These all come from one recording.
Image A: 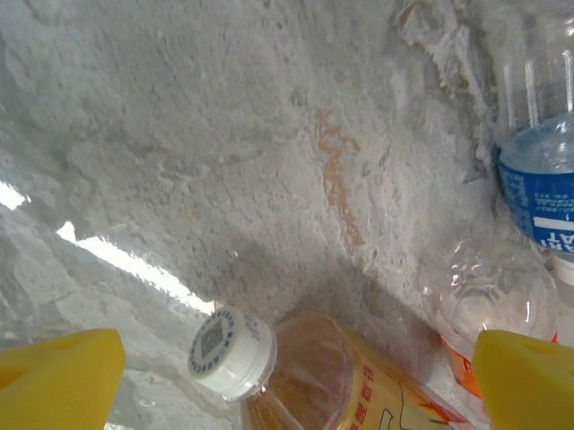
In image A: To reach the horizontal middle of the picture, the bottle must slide left.
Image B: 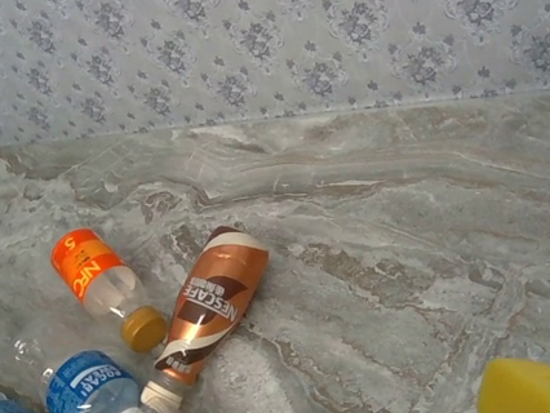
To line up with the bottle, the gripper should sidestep left.
